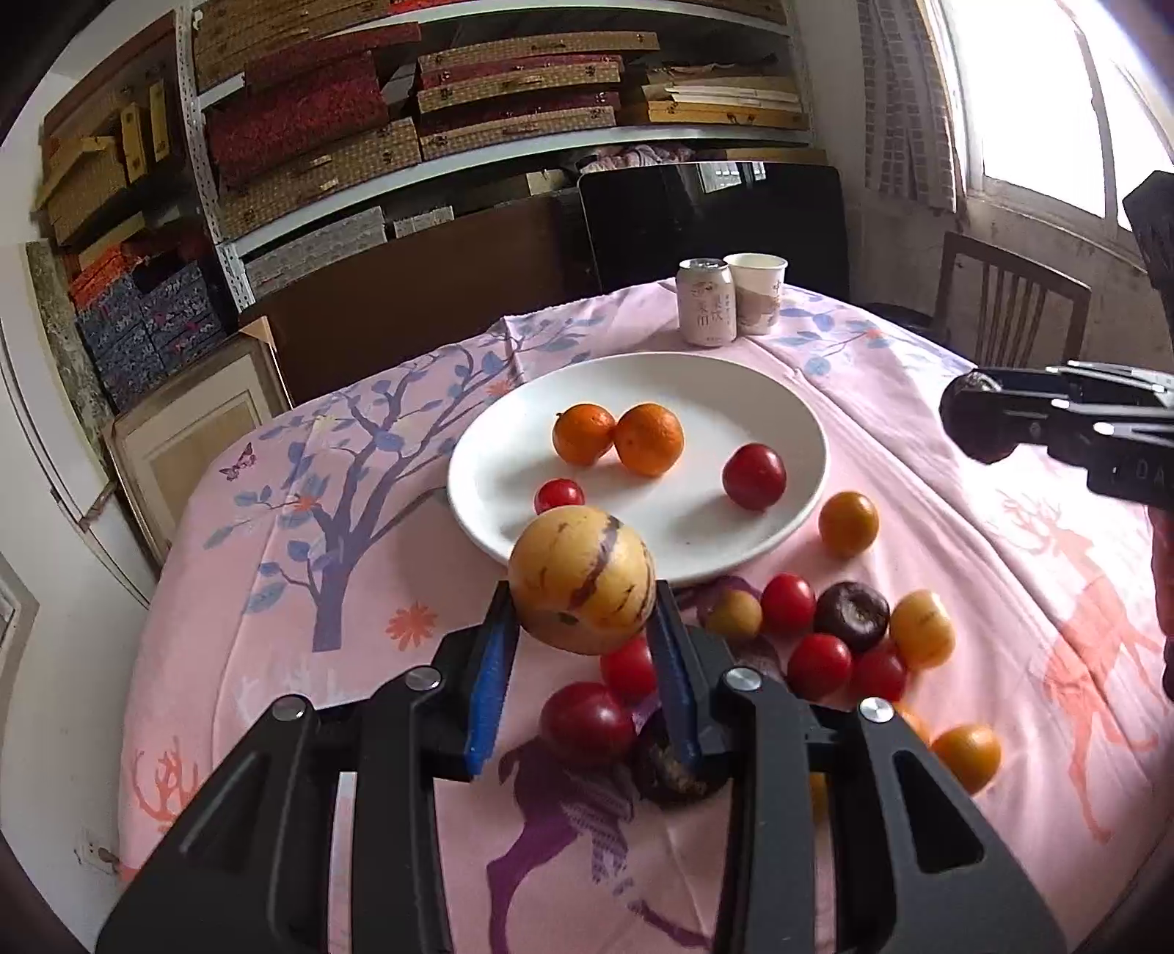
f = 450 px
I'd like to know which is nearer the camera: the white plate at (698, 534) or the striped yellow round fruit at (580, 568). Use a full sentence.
Of the white plate at (698, 534) and the striped yellow round fruit at (580, 568), the camera is closer to the striped yellow round fruit.
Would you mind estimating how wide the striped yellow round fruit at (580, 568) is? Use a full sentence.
Measured across, the striped yellow round fruit at (580, 568) comes to 36 millimeters.
